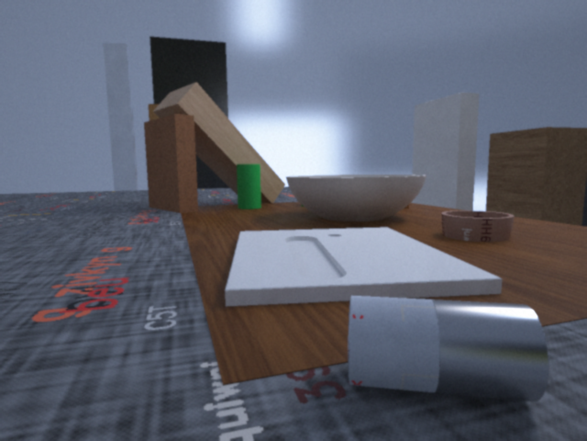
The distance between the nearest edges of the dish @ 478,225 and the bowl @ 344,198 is 5.9 cm.
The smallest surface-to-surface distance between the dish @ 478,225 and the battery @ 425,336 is 22.8 cm.
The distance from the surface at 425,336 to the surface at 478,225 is 25.9 cm.
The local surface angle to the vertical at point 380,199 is 35 deg.
